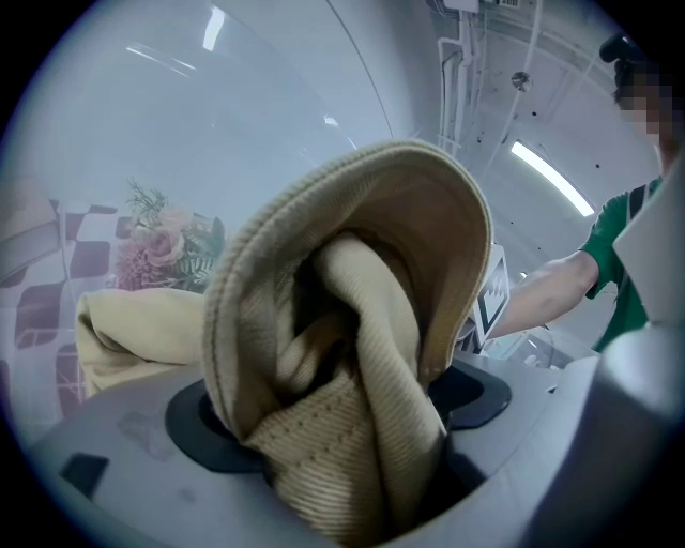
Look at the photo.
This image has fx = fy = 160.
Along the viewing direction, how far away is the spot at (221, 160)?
65.2 cm

